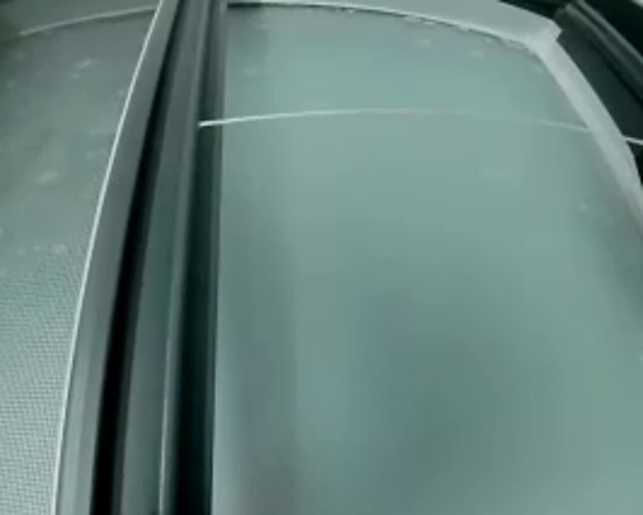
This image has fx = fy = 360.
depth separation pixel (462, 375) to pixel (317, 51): 17.8 cm
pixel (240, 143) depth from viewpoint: 31.9 cm
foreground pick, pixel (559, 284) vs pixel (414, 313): pixel (414, 313)
